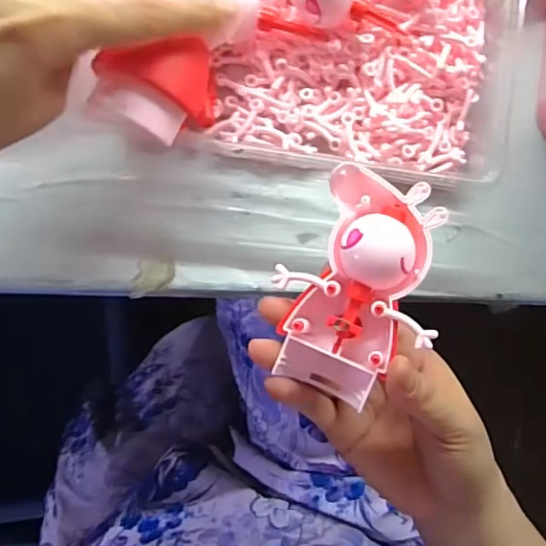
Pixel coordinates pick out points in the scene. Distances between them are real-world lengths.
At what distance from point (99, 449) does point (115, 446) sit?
0.013m

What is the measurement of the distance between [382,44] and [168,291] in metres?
0.180

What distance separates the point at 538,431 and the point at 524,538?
80.1 cm

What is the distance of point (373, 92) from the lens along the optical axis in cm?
30.5

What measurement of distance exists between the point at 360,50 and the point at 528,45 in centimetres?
12.0

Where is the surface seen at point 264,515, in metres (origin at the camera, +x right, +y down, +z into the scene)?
(-0.003, 0.176, 0.400)

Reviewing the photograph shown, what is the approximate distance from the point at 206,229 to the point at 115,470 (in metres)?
0.291

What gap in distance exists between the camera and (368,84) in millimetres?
305

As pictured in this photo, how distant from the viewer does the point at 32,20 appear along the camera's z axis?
0.215 metres

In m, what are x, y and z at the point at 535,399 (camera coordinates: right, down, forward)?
(0.518, 0.248, 1.002)

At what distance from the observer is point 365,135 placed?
309 mm

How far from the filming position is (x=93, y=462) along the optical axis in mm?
517

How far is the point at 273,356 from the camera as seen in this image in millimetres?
251

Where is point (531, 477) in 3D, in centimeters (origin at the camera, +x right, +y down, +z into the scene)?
(50.5, 39.9, 99.2)

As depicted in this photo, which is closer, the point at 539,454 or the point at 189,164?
the point at 189,164

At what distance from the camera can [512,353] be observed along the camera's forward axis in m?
1.020

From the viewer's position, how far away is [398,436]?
282mm

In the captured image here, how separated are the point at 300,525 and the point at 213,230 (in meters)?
0.221

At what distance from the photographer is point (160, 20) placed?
24.3 cm
